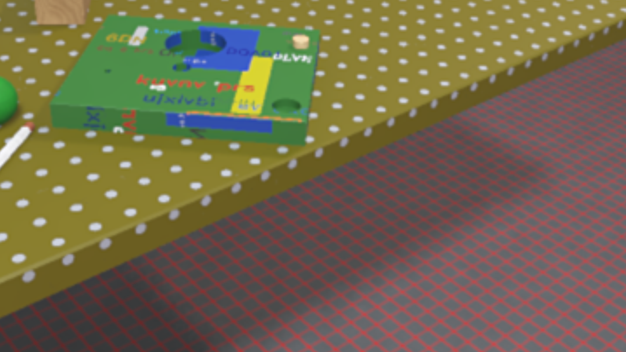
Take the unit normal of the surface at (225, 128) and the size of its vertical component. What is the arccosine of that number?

90 degrees

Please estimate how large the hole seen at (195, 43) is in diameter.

54 mm

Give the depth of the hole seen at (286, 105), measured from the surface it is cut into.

7 mm

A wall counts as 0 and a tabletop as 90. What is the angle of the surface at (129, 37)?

90 degrees

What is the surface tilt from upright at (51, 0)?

0 degrees

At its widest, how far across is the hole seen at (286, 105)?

23 mm

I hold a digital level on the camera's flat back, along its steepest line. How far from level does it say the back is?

56 degrees

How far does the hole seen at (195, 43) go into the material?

20 mm

